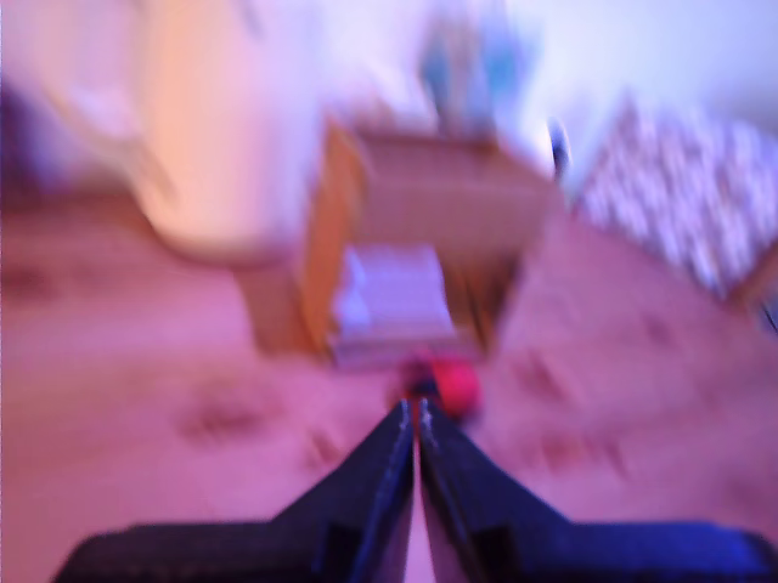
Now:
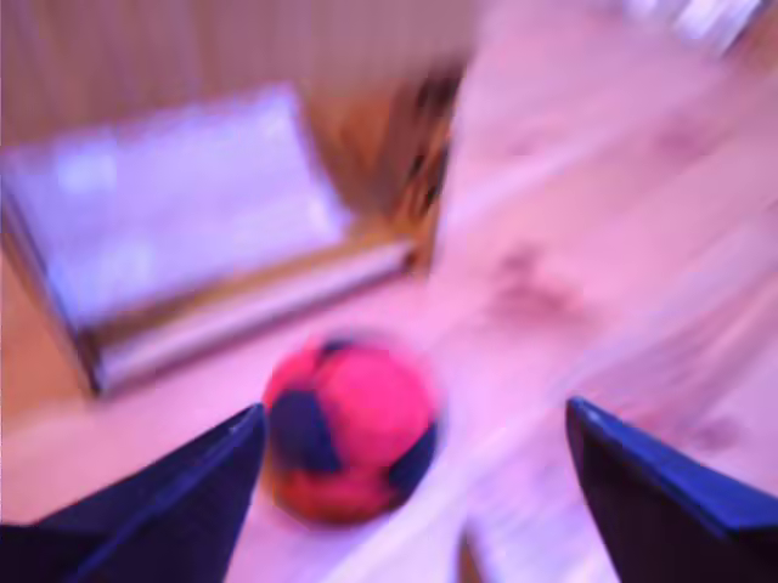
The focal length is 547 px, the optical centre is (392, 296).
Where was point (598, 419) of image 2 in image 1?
on the gripper
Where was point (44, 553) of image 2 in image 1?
on the gripper
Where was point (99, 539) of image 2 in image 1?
on the gripper
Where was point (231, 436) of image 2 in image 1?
on the gripper
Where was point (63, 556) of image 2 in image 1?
on the gripper
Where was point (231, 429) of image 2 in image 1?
on the gripper
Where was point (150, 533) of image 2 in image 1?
on the gripper
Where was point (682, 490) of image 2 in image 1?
on the gripper
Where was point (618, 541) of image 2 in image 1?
on the gripper
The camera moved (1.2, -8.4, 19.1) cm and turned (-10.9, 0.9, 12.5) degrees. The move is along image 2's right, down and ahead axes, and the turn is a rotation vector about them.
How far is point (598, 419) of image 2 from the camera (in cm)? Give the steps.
In image 1: it moves with the camera, so can't triangulate
Depth by eye ≈ 11.4 cm
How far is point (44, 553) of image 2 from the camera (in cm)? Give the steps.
In image 1: it moves with the camera, so can't triangulate
Depth by eye ≈ 6.2 cm
